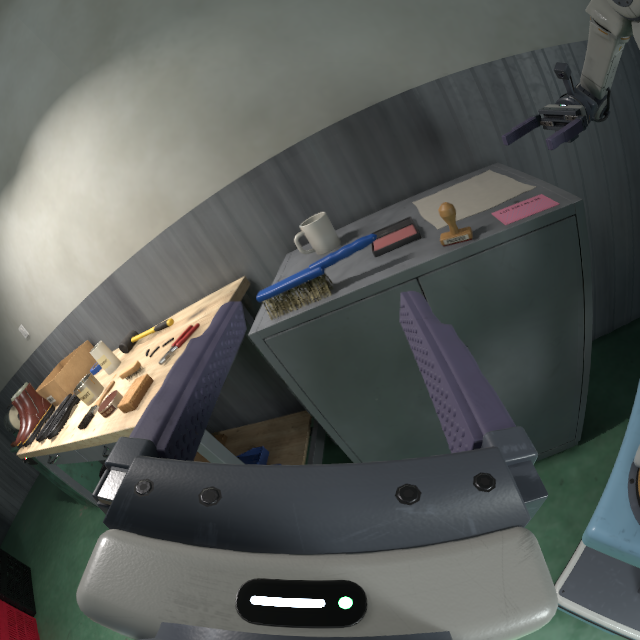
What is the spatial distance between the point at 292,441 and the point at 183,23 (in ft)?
5.233

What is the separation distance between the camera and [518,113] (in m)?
0.722

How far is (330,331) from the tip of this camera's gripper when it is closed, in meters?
0.513

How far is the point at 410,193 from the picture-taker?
92.0 cm

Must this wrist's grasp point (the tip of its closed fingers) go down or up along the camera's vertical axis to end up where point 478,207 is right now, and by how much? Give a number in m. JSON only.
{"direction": "up", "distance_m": 0.242}

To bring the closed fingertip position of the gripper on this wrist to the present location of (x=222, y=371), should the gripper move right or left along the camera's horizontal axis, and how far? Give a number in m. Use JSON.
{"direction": "left", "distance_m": 0.040}

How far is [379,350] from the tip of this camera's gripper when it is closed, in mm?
546

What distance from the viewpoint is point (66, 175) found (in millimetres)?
953

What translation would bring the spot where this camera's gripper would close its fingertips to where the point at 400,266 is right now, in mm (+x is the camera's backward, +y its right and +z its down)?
(-434, 151, -96)

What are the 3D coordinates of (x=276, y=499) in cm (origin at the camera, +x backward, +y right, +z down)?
(-5.3, -0.8, 3.3)

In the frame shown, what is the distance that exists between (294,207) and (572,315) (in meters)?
0.833

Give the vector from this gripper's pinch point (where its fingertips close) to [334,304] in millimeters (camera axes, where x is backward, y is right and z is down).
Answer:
(-474, 28, -26)

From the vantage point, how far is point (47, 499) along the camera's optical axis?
8.104 feet

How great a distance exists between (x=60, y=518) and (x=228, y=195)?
11.069 feet

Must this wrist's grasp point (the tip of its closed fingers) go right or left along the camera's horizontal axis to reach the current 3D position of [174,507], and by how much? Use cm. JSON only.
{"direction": "left", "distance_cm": 2.8}

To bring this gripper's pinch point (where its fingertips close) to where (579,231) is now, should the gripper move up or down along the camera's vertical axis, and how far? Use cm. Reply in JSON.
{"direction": "up", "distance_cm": 16.8}

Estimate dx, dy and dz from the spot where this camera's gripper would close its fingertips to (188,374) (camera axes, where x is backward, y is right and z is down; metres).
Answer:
(0.060, -0.047, 0.024)

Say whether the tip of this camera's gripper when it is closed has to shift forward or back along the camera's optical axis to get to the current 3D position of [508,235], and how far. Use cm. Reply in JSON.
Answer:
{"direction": "forward", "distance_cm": 35.0}

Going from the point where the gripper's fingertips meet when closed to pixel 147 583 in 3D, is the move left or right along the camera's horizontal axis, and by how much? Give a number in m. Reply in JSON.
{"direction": "left", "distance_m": 0.028}

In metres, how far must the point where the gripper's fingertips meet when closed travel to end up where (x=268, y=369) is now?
1.258
